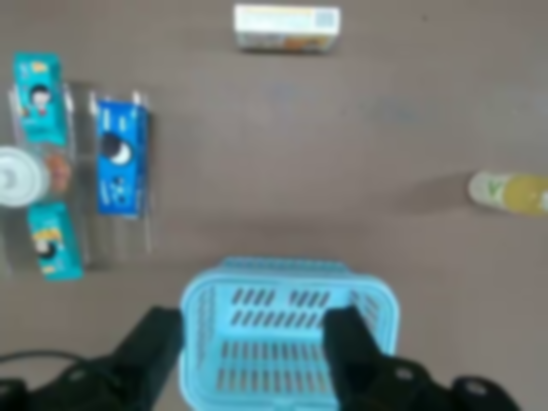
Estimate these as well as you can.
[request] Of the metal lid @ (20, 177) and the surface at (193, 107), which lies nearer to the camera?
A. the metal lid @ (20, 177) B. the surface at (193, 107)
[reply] A. the metal lid @ (20, 177)
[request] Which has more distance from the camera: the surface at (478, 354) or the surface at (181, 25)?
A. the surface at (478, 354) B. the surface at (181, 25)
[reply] A. the surface at (478, 354)
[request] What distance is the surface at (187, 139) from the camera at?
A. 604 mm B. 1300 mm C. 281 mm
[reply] A. 604 mm
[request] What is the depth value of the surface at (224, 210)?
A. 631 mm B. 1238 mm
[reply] A. 631 mm
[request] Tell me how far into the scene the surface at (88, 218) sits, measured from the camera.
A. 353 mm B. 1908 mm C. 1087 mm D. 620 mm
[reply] D. 620 mm
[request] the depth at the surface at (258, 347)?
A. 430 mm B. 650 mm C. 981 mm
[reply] B. 650 mm
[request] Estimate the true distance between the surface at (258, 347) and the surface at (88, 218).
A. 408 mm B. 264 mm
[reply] A. 408 mm
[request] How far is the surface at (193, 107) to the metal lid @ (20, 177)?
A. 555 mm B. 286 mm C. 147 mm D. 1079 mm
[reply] B. 286 mm
